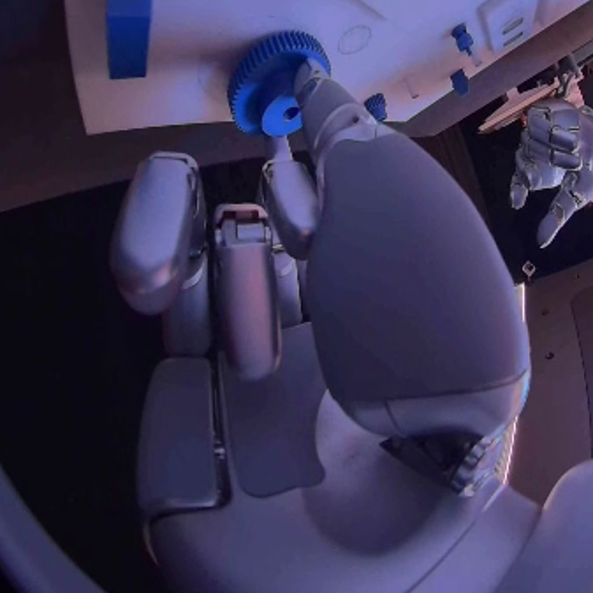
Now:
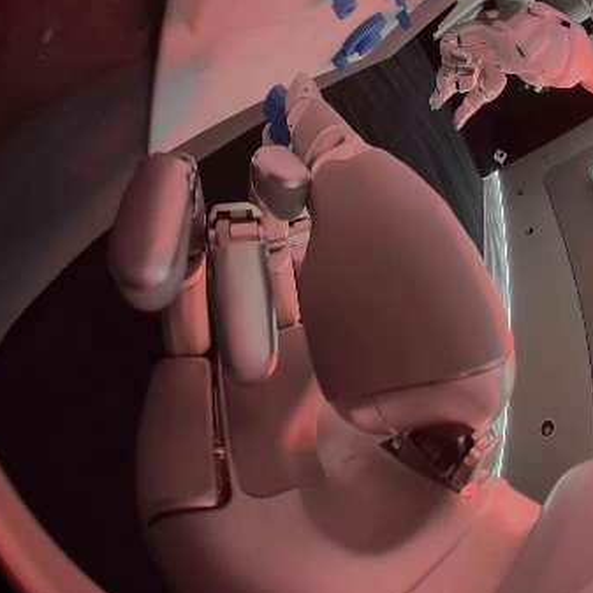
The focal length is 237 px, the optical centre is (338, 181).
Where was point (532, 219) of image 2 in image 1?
[553, 343]
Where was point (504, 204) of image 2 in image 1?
[525, 322]
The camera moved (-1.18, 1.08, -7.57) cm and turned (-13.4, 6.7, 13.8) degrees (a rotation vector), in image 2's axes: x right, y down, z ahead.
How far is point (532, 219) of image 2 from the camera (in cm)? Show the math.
In image 1: (553, 343)
Lens distortion: too large to triangulate
Depth ≈ 175.5 cm
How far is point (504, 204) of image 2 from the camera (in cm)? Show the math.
In image 1: (525, 322)
Lens distortion: too large to triangulate
Depth ≈ 214.0 cm
